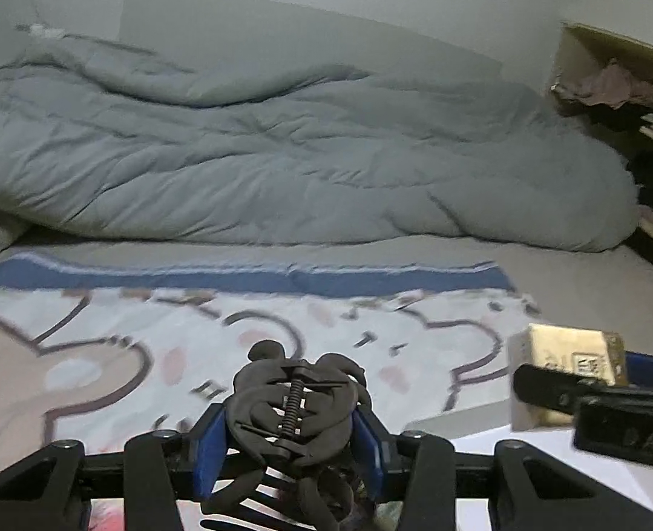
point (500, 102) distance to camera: 118.5cm
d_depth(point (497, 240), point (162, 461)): 89.4cm
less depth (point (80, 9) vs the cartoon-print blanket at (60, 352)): the cartoon-print blanket at (60, 352)
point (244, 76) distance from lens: 100.2cm
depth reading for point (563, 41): 134.1cm
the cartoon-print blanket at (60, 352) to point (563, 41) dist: 174.8cm
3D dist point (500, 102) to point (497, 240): 48.1cm
